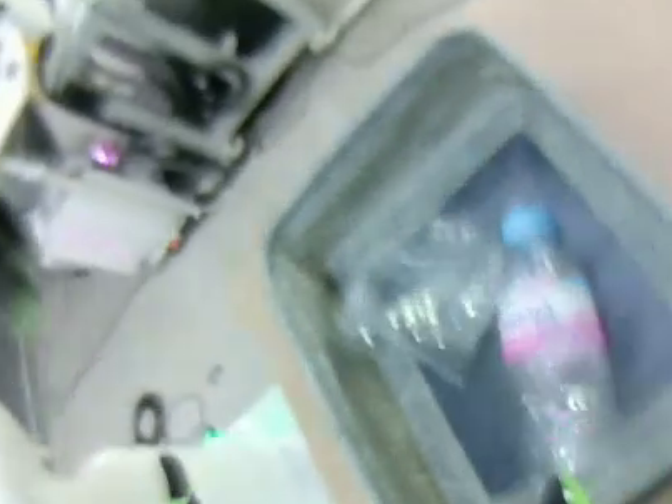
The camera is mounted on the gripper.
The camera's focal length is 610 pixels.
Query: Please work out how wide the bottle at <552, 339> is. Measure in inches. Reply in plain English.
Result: Edge to edge, the bottle at <552, 339> spans 2.3 inches.
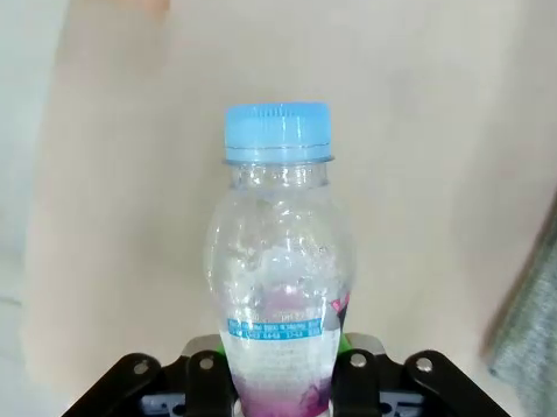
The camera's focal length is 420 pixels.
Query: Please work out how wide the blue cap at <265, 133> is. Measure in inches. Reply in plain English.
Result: Edge to edge, the blue cap at <265, 133> spans 0.6 inches.
